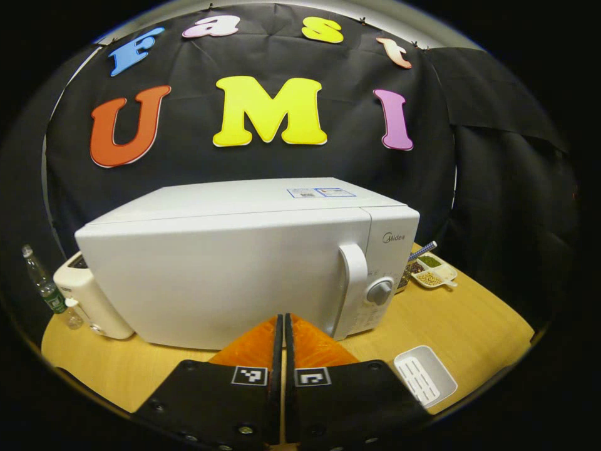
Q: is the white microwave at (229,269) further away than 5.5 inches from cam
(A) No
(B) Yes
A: B
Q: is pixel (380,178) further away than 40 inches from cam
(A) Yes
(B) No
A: B
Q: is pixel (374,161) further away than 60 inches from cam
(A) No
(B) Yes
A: A
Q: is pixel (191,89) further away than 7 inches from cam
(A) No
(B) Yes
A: B
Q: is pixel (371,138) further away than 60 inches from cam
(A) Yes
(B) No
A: B
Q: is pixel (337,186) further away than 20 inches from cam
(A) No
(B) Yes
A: A
